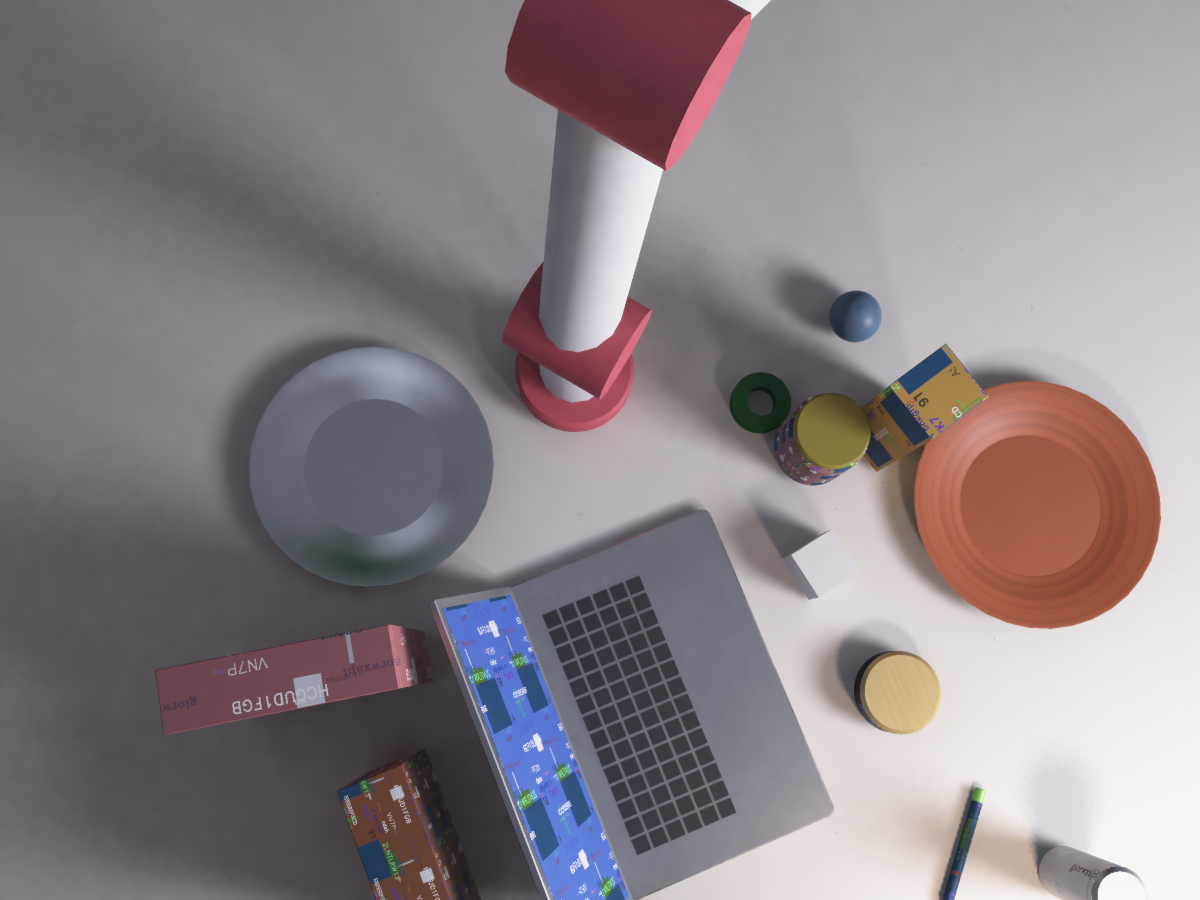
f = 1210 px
The box near (919, 407) lies at roughly 1.1 m from the camera.
The scene depth at the can near (897, 692) is 1.2 m.
The camera sees the laptop near (632, 715) at a depth of 1.3 m.
Along the camera's viewing axis, the ball near (855, 316) is 1.3 m out.
The spot at pixel (1035, 521) is at a depth of 1.3 m.
Comparing the spot at pixel (355, 673) with the spot at pixel (723, 272), the nearer to the camera is the spot at pixel (355, 673).
